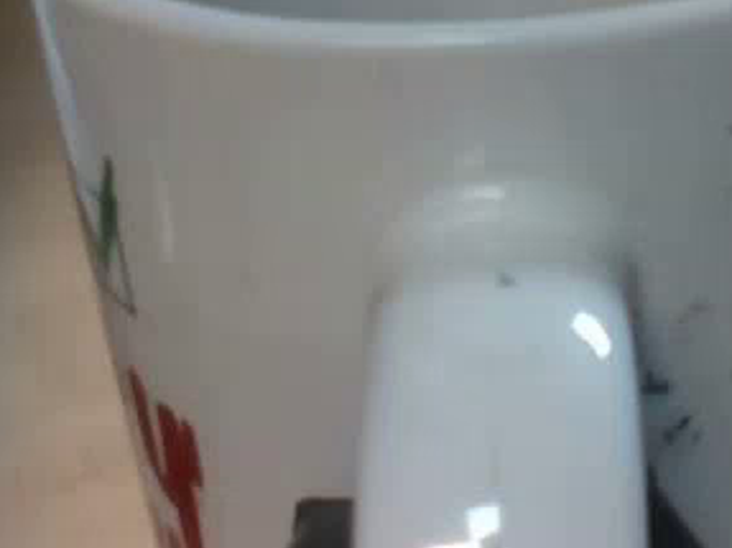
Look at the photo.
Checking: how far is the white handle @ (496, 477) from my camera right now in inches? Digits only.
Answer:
3.5
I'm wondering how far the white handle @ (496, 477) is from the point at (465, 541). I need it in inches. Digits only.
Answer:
0.2
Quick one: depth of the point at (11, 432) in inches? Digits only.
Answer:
8.9
